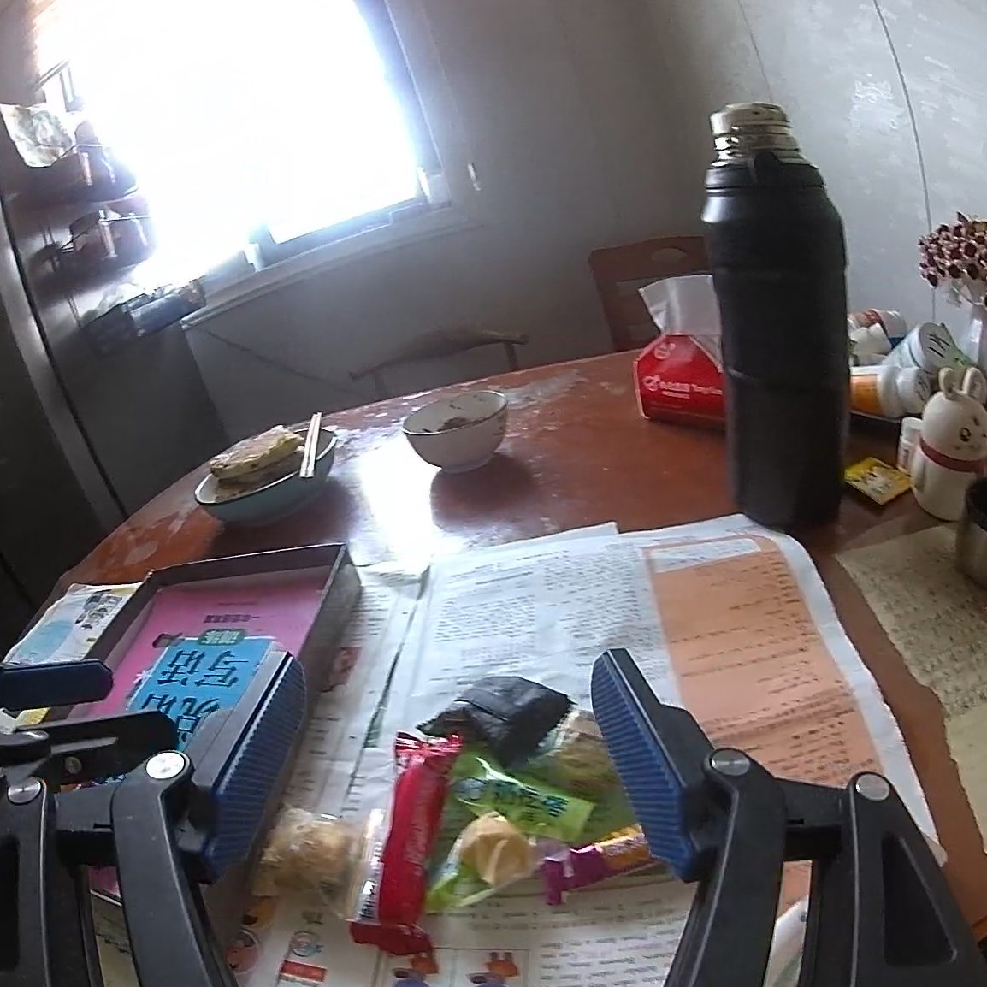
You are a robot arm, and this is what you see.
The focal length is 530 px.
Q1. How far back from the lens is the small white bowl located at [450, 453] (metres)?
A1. about 0.525 metres

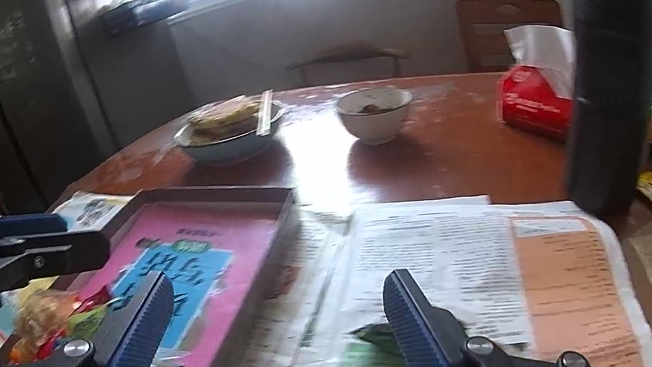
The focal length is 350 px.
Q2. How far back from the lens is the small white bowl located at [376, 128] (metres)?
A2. about 0.471 metres

